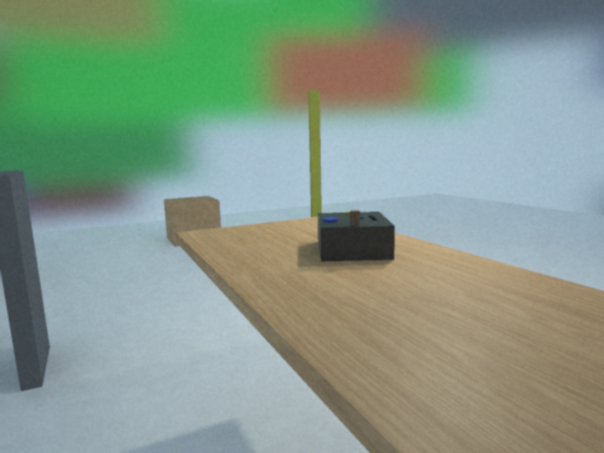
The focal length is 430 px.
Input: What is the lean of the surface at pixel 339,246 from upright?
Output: Approximately 0°
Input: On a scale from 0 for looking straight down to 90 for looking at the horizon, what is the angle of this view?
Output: Approximately 79°
